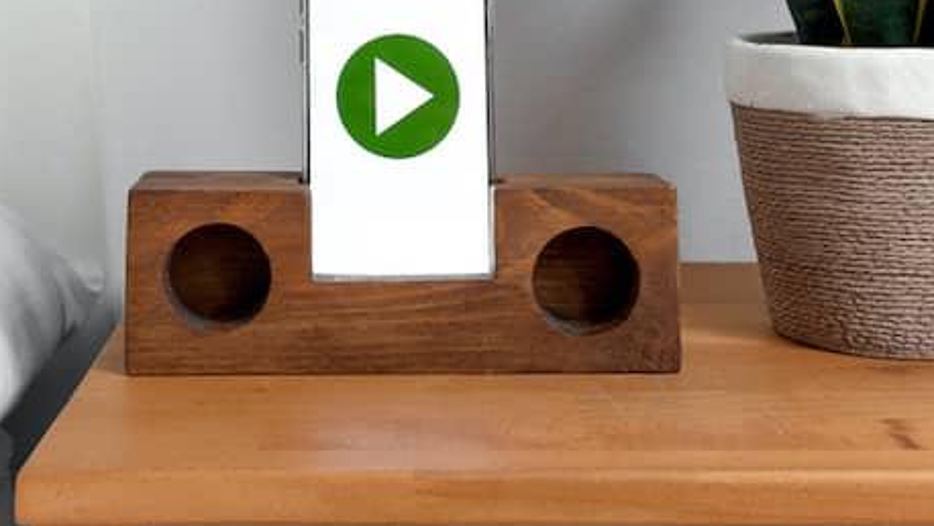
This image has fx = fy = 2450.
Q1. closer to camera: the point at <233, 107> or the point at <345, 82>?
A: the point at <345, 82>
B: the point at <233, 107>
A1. A

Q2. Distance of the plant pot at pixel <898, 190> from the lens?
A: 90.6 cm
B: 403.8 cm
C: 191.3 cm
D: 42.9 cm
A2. A

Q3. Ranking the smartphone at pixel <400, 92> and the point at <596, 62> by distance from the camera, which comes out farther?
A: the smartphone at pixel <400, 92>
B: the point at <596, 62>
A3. B

